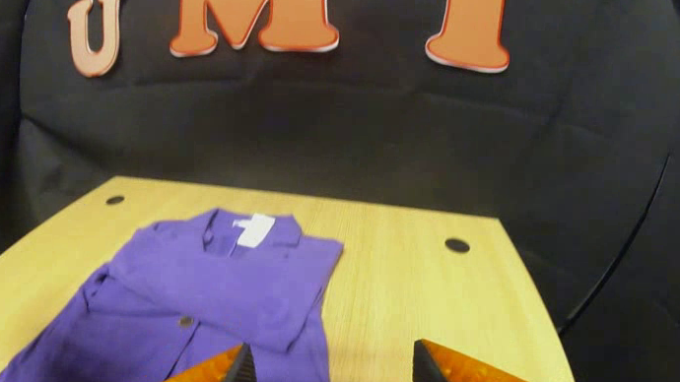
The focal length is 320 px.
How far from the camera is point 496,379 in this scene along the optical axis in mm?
90

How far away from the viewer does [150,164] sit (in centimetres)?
75.3

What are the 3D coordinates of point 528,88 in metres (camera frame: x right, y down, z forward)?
(0.366, -0.235, 0.510)

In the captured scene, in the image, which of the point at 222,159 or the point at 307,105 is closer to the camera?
the point at 307,105

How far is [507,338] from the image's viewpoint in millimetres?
361

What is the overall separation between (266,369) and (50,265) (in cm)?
49.4

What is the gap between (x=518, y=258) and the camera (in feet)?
1.87

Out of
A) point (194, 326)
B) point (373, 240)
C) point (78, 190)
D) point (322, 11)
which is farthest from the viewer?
point (78, 190)

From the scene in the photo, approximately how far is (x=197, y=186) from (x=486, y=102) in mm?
728

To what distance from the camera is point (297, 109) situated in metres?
0.62

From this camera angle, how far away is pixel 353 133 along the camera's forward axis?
63.7 centimetres

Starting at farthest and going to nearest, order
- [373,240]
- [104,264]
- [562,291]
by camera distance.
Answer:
[562,291] > [373,240] > [104,264]

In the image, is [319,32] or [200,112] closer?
[319,32]

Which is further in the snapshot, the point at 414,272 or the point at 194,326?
the point at 414,272

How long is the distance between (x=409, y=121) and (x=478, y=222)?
33.1 centimetres

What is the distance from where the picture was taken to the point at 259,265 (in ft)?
1.59

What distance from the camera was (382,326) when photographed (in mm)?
384

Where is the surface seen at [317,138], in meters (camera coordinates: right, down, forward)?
(-0.045, -0.125, 0.655)

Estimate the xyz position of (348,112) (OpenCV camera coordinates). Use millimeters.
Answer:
(18, -175, 610)

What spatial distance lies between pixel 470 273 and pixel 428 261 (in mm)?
82

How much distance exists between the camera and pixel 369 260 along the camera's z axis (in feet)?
1.77

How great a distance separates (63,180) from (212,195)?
613mm

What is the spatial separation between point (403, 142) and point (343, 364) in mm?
482
